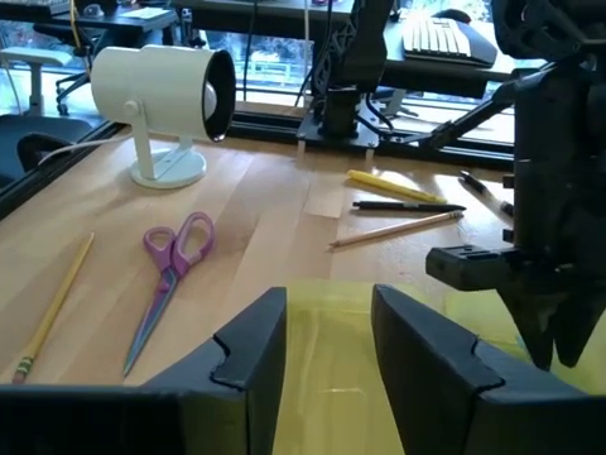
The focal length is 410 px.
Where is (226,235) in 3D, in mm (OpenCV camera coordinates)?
(-88, 10, 466)

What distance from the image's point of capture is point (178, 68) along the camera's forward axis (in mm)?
458

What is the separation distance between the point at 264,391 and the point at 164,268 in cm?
35.6

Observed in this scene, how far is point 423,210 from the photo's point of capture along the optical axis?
541 millimetres

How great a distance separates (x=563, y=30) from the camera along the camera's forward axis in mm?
258

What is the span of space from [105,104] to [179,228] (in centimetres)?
18.0

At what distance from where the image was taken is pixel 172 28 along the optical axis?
6.961 feet

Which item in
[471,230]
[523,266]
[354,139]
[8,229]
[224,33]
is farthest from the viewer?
[224,33]

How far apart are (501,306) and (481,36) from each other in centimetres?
94.2

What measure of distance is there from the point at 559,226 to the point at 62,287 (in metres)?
0.412

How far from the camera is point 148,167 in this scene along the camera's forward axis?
1.704 ft

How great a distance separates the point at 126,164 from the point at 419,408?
1.947 feet

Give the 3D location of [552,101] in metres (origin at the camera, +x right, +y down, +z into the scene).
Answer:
(0.157, -0.079, 0.267)

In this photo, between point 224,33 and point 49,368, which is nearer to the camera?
point 49,368

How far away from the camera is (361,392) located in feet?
1.037

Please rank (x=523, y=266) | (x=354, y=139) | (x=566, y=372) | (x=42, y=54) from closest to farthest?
1. (x=523, y=266)
2. (x=566, y=372)
3. (x=354, y=139)
4. (x=42, y=54)

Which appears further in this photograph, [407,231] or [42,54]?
[42,54]

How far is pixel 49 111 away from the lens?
1.817 m

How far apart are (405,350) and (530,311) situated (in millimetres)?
255

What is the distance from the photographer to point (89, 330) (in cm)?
33.9

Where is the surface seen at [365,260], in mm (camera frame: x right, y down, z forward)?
(67, 36, 449)

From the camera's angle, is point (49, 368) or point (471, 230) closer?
point (49, 368)

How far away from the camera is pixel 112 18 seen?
1875mm
